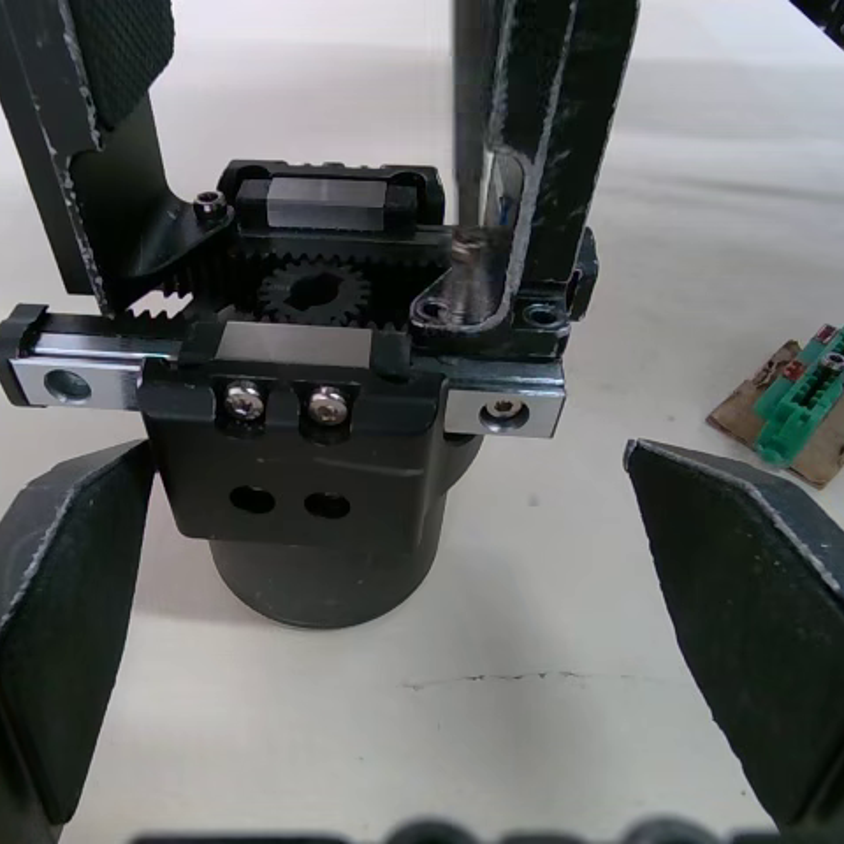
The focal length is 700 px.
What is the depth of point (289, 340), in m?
0.082
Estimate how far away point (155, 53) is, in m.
0.080
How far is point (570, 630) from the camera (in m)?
0.126
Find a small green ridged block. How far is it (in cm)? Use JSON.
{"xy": [799, 400], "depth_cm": 14.8}
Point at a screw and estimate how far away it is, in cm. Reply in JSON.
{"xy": [243, 403], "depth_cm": 8.1}
